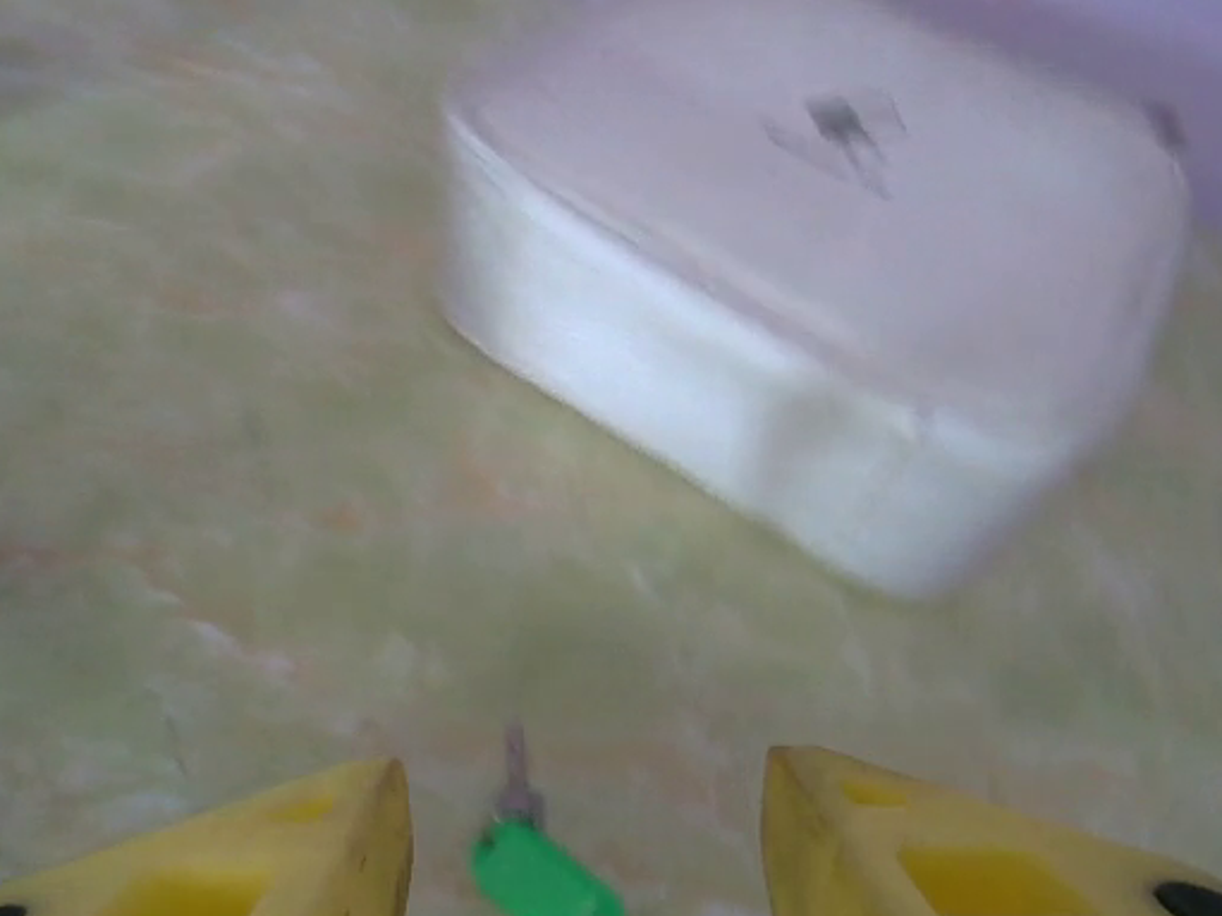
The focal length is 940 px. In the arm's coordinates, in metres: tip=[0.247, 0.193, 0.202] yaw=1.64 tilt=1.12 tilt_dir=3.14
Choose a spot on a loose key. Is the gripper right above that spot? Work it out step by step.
Loose key: pixel (544, 893)
Going straight down, the gripper lands: below the image
Offset right in the image ≈ 0.014 m
Offset up in the image ≈ 0.033 m
Image right, in the arm's axes = (cos(yaw), sin(yaw)) = (cos(1.64), sin(1.64)) = (-0.069, 0.998)
Image up, in the arm's axes = (-sin(yaw), cos(yaw)) = (-0.998, -0.069)
Move = offset right × image right + offset up × image up = 0.014 × (-0.069, 0.998) + 0.033 × (-0.998, -0.069) = (-0.034, 0.012) m
New position = tip + move = (0.247, 0.193) + (-0.034, 0.012) = (0.213, 0.205) m
Length of the move = √((-0.034)² + 0.012²) = 0.036 m
Lined up (within 0.02 m)? 0.036 ≥ 0.02, so no
